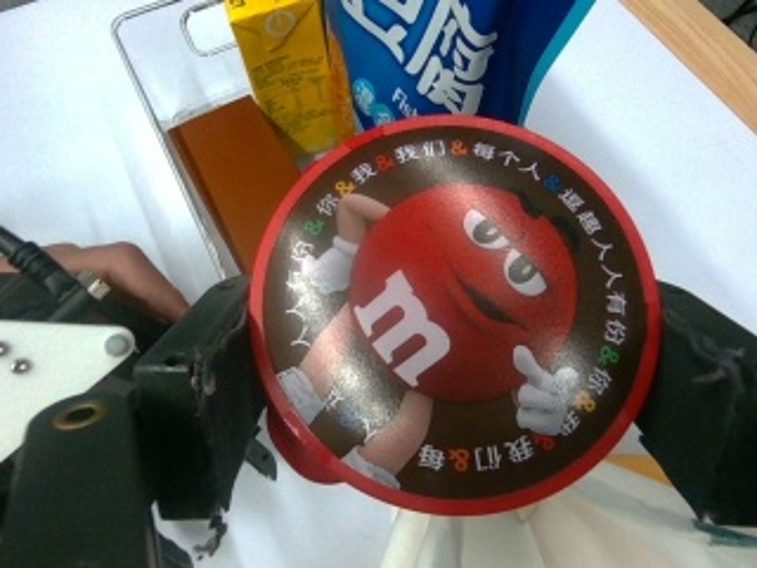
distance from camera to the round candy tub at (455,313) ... 8 cm
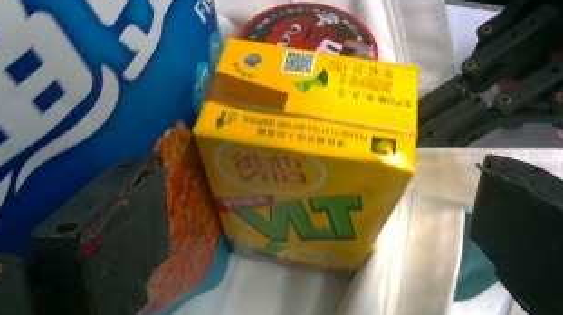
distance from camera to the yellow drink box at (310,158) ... 11 cm
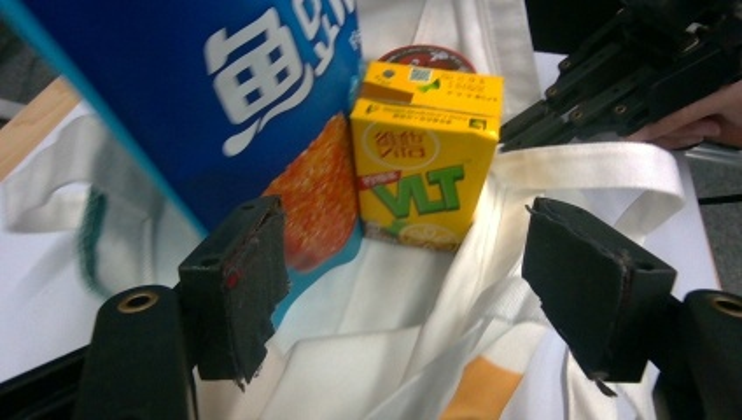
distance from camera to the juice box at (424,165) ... 18 cm
